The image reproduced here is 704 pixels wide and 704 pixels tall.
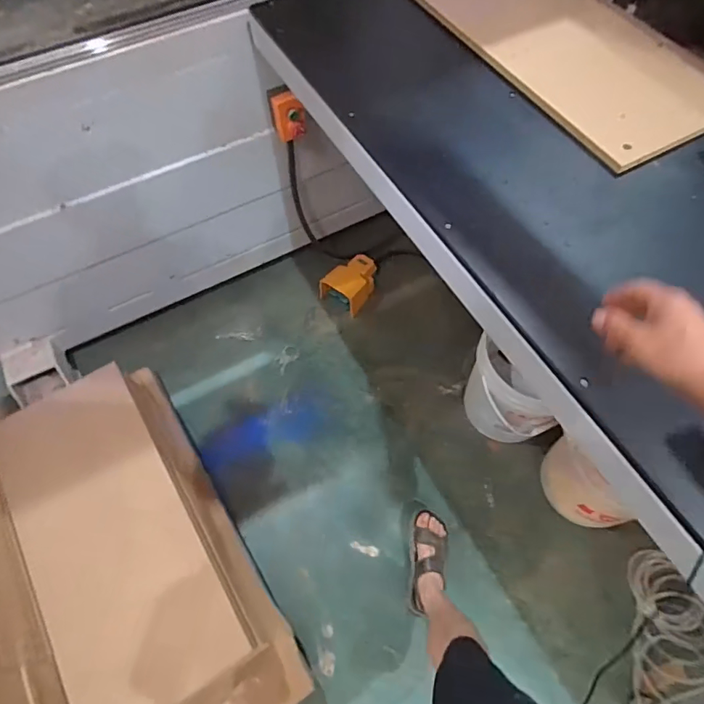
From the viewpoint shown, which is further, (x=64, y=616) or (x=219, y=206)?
(x=219, y=206)

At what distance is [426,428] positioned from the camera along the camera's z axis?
153.8 centimetres

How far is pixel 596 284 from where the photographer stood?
70.2cm

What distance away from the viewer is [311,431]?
1.494m

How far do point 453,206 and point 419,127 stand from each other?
0.612 ft

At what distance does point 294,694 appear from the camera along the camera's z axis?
1.092 meters

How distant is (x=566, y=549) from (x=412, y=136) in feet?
3.534

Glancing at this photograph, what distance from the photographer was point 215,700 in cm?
105.4

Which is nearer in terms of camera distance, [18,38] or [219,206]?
[18,38]

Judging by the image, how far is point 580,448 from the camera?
126.9cm

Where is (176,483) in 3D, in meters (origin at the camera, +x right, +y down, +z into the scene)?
(-0.397, 0.296, 1.082)

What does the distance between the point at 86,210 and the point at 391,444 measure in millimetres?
1045

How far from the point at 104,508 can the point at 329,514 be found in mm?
599

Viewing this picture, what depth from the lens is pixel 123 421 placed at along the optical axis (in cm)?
107.0

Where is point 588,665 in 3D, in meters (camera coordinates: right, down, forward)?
(0.579, 0.767, 1.172)

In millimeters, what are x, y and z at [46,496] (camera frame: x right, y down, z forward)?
(-645, 304, 1012)

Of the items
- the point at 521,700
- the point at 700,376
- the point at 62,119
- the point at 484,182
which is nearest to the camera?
the point at 700,376

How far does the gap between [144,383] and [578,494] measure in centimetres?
123.6

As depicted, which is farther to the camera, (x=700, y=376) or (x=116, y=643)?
(x=116, y=643)

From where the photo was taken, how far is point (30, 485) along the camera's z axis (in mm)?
1021

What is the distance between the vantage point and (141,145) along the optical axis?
1.172 metres

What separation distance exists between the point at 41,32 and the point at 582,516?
164.7cm

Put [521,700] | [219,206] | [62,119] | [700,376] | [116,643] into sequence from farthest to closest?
1. [219,206]
2. [62,119]
3. [116,643]
4. [521,700]
5. [700,376]
